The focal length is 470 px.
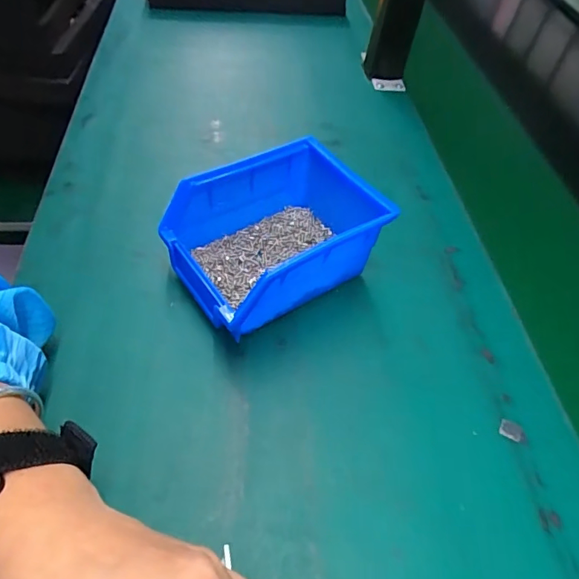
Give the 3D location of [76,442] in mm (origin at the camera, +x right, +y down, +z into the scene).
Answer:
(-101, 73, 221)

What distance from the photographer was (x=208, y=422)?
299mm

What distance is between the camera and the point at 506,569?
266 millimetres

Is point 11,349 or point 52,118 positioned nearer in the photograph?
point 11,349

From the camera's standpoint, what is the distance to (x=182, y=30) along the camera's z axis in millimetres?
633

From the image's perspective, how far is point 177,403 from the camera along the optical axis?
0.996 ft

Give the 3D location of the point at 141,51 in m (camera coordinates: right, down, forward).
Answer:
(-0.186, -0.300, 0.581)

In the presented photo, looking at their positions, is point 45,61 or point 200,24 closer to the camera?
point 45,61

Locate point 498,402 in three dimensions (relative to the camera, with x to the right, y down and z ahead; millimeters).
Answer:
(144, 78, 327)

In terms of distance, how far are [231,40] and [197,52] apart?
0.183ft

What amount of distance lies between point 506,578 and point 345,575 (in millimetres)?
90

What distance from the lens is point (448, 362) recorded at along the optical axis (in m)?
0.345

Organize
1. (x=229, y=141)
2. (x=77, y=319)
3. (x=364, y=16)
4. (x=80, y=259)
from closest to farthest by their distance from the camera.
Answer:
1. (x=77, y=319)
2. (x=80, y=259)
3. (x=229, y=141)
4. (x=364, y=16)

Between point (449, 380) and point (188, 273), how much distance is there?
0.202 meters

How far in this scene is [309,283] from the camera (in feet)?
1.109

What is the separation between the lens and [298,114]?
525 millimetres

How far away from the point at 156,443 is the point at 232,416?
0.164 ft

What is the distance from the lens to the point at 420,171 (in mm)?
493

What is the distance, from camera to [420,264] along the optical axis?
400 millimetres

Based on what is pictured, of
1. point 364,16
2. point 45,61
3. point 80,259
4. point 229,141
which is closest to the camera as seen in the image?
point 80,259

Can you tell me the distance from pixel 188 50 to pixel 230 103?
0.143 metres

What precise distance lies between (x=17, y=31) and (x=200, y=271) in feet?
1.389
